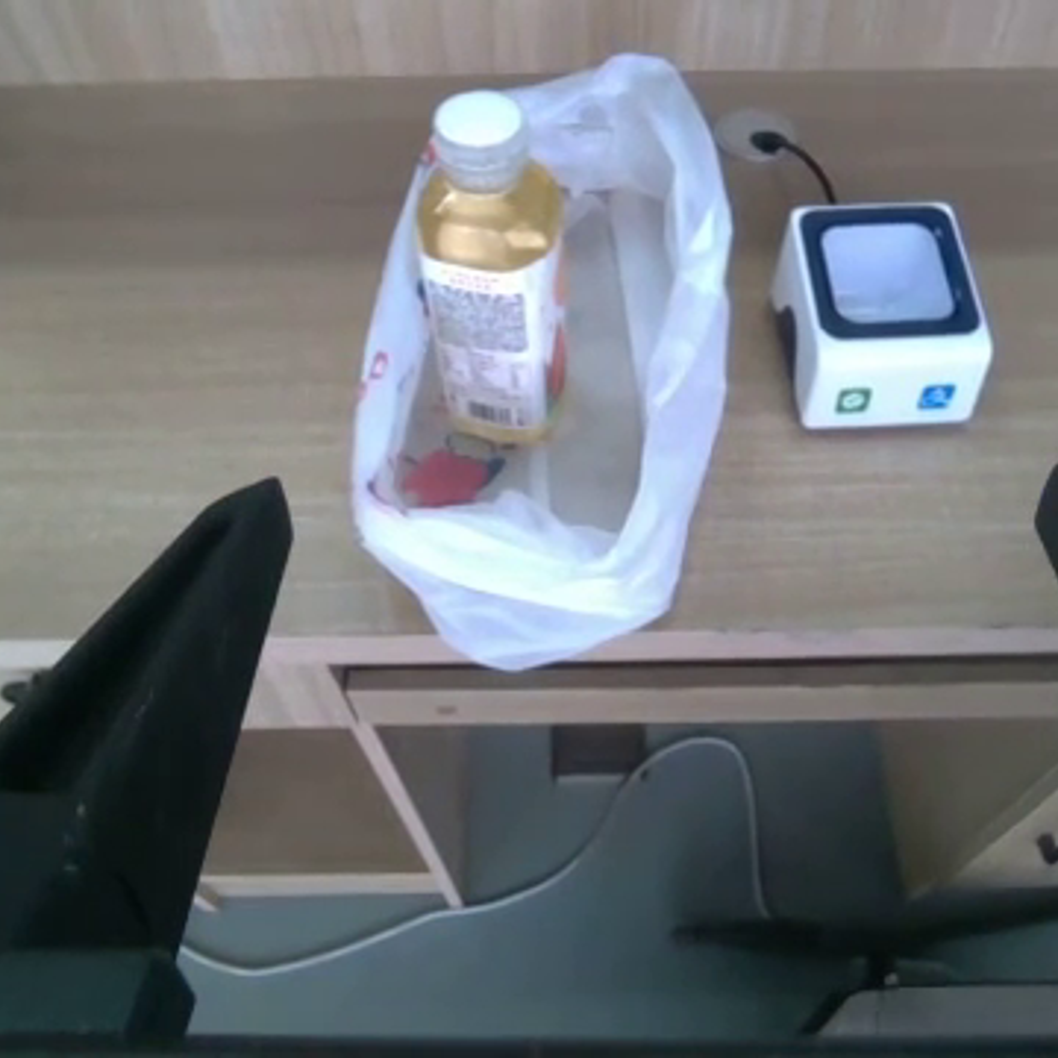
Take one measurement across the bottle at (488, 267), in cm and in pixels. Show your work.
Actual span ≈ 5.8 cm
Opposite edges: (422, 268), (557, 266)
Apparent span = √((557 − 422)² + (268 − 266)²) = 135 px
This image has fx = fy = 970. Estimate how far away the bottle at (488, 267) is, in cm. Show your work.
Distance from the camera = focal length × actual span ÷ apparent span = 970 × 5.8 ÷ 135 = 41.7 cm
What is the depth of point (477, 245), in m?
0.397
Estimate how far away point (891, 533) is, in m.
0.476
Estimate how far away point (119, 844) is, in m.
0.085
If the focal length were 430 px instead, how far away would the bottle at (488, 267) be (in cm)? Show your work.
Distance from the camera = focal length × actual span ÷ apparent span = 430 × 5.8 ÷ 135 = 18.5 cm
